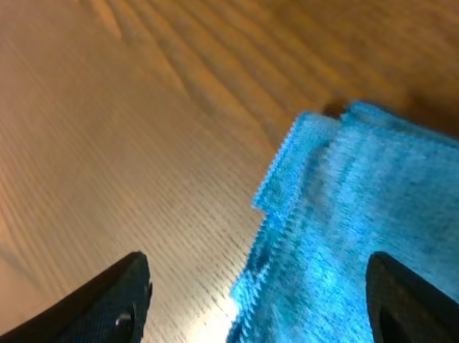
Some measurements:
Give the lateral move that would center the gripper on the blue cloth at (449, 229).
2.5 in right
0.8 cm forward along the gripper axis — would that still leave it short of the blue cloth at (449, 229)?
yes
